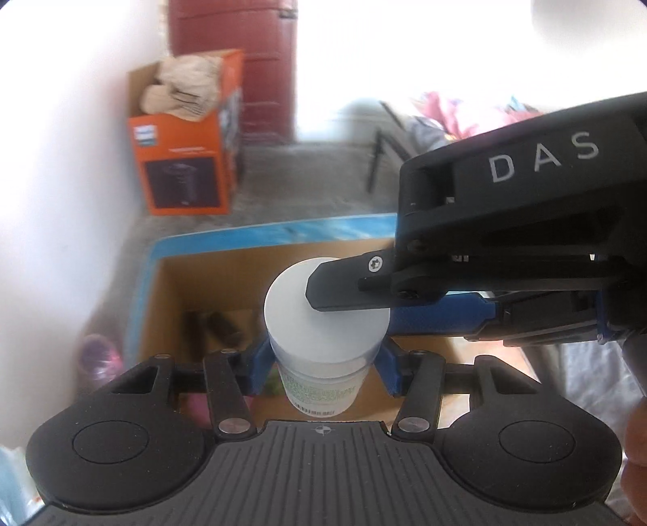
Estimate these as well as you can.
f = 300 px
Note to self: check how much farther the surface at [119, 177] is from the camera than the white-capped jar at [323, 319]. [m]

0.939 m.

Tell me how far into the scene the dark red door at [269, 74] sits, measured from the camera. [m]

1.563 m.

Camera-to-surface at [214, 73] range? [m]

0.936 m.

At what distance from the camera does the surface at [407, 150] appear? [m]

1.065 m.

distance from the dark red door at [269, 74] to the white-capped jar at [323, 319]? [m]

1.910 m.

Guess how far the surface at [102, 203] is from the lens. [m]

0.932 m.

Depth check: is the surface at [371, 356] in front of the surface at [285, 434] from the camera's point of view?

No.

